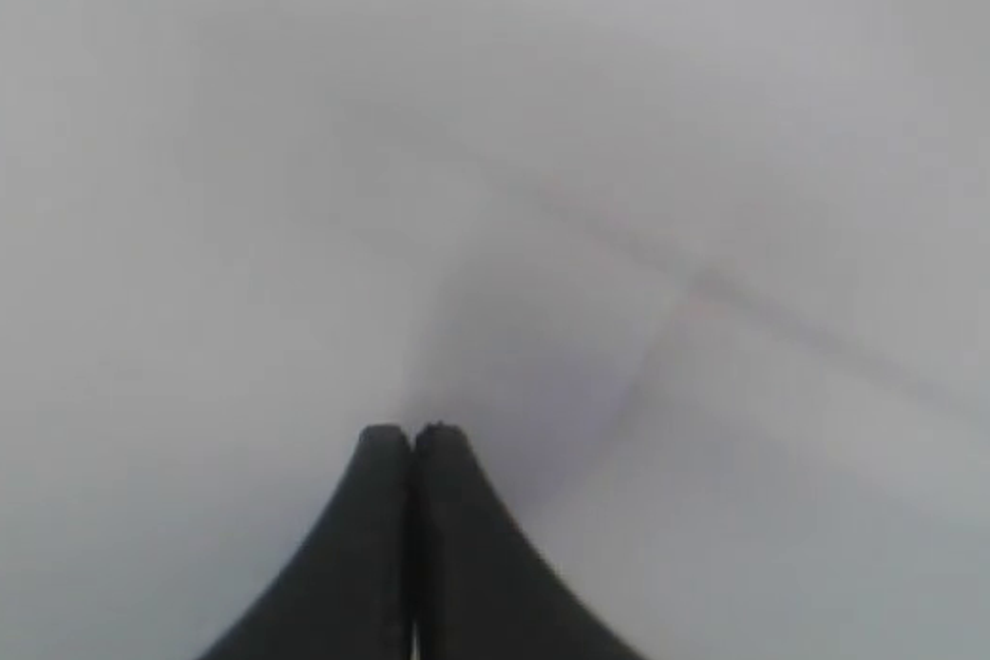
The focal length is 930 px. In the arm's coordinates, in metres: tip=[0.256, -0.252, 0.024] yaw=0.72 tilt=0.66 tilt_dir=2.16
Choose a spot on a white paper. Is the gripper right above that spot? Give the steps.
White paper: at (610, 170)
Where the gripper would land: (401, 499)
Error right in the picture ≈ 0.032 m
Error up in the picture ≈ 0.050 m
Picture right, in the arm's axes = (cos(yaw), sin(yaw)) = (cos(0.72), sin(0.72)) = (0.752, 0.659)
Picture up, in the arm's axes = (-sin(yaw), cos(yaw)) = (-0.659, 0.752)
Move = error right × picture right + error up × picture up = 0.032 × (0.752, 0.659) + 0.050 × (-0.659, 0.752) = (-0.009, 0.059) m
New position = tip + move = (0.256, -0.252) + (-0.009, 0.059) = (0.247, -0.193) m
Distance to move = √((-0.009)² + 0.059²) = 0.060 m
Lined up (within 0.02 m)? 0.060 ≥ 0.02, so no
